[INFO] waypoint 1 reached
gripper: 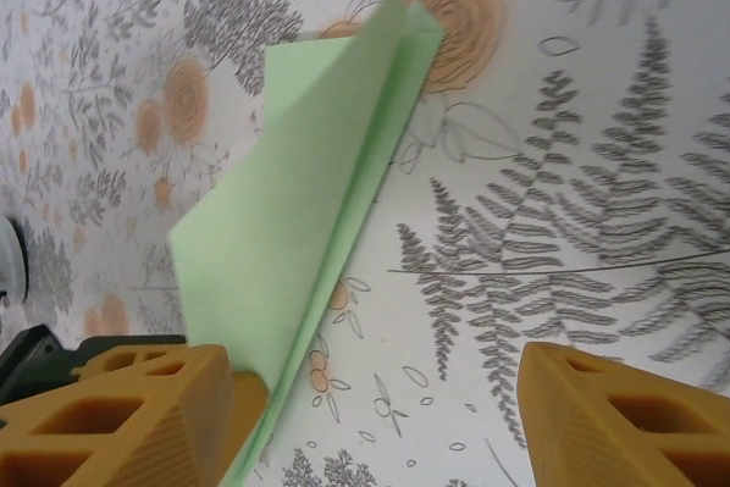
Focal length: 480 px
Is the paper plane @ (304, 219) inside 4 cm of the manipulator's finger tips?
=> no
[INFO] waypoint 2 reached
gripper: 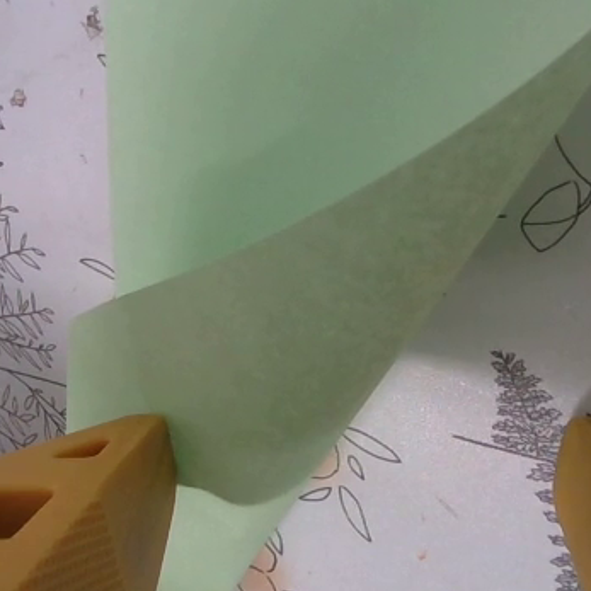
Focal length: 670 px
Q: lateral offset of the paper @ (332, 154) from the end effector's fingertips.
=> left 0.5 cm
